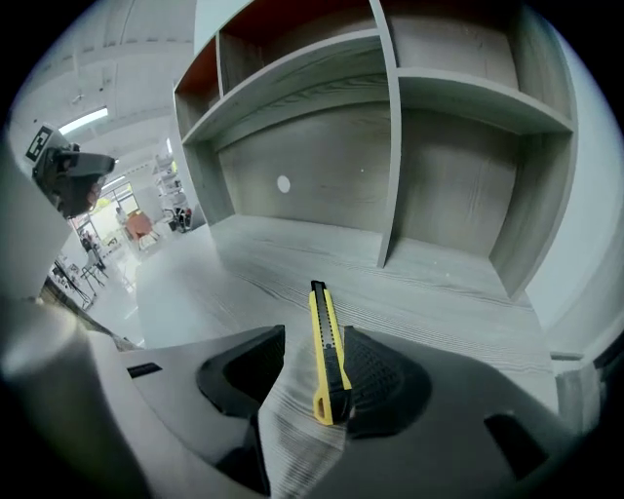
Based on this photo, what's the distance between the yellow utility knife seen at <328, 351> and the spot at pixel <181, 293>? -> 11.6 inches or so.
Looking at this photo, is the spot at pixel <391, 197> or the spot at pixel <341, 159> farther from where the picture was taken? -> The spot at pixel <341, 159> sits farther back.
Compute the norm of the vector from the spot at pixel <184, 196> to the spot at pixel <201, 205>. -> approx 156.6 inches
